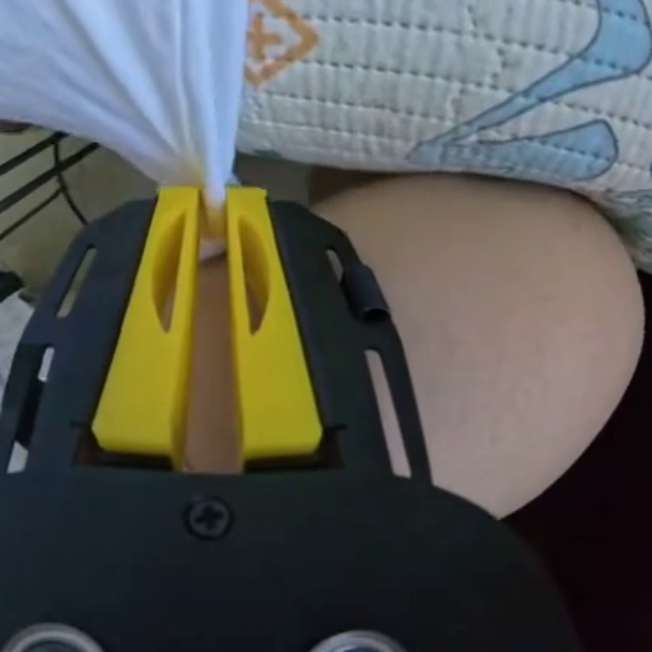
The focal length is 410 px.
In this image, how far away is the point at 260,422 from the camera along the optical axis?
0.069 m

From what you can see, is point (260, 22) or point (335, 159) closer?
point (260, 22)

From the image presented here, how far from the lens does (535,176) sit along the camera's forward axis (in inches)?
4.72

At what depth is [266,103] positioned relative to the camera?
11.6 cm

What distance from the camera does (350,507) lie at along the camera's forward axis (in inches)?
2.27

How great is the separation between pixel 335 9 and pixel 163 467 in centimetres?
11.1

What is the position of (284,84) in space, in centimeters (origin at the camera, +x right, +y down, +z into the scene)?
(-1.0, -7.1, 10.8)

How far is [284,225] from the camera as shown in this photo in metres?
0.099

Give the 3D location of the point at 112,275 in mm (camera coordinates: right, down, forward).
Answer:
(-45, -9, 79)

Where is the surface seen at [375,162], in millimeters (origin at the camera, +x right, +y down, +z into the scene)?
(18, -54, 134)

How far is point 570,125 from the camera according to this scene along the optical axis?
10.0cm

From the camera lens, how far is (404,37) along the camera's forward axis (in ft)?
0.296

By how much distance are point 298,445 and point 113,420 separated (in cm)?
3.0

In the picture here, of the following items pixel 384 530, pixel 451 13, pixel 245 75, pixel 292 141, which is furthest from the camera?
pixel 292 141

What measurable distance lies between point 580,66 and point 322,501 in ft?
0.377

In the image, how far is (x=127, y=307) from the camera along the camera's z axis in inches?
3.00

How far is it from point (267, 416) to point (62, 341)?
0.132 ft

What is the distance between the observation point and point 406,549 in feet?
0.182

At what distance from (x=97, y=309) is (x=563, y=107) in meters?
0.126

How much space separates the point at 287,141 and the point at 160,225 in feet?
0.208

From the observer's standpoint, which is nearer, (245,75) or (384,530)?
(384,530)

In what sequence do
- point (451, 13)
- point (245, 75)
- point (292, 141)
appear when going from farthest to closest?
1. point (292, 141)
2. point (245, 75)
3. point (451, 13)

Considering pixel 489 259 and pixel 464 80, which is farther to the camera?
pixel 489 259
